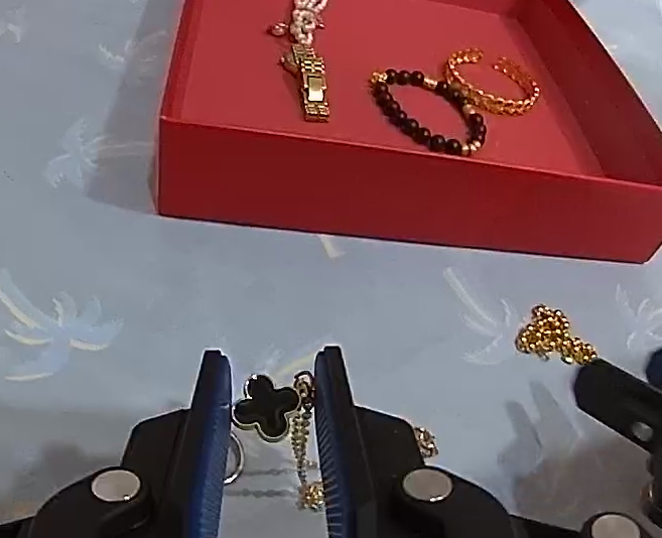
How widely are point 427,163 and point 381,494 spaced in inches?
6.46

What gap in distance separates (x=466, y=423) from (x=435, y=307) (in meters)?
0.05

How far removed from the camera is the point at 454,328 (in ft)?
0.79

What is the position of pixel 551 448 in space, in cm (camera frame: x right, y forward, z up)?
(8.2, 21.4, -6.7)

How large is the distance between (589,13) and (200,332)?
1.338 feet

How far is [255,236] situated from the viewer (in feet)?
0.81

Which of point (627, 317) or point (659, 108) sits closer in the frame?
point (627, 317)

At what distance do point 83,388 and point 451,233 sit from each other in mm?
159

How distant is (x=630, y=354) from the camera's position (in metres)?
0.25

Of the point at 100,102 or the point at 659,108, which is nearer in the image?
the point at 100,102

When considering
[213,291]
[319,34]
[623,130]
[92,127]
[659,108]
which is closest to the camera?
[213,291]

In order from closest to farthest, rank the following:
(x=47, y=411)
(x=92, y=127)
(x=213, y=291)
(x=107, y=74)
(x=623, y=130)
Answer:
(x=47, y=411)
(x=213, y=291)
(x=92, y=127)
(x=107, y=74)
(x=623, y=130)

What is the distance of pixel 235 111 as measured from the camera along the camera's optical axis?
29.2 cm

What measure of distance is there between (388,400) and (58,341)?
115 millimetres

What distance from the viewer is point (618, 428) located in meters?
0.18

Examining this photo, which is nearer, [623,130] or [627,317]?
[627,317]

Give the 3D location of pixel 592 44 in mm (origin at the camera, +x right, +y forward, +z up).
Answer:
(164, 339, 132)

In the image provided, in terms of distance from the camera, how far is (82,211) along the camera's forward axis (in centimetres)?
23.3

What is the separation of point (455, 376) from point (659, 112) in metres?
0.29

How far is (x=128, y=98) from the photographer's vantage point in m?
0.28

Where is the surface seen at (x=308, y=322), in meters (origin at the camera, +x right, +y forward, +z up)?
(-0.008, 0.226, -0.020)

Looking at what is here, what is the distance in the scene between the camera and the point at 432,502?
0.252ft

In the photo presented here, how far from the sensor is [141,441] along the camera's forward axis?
3.55 inches
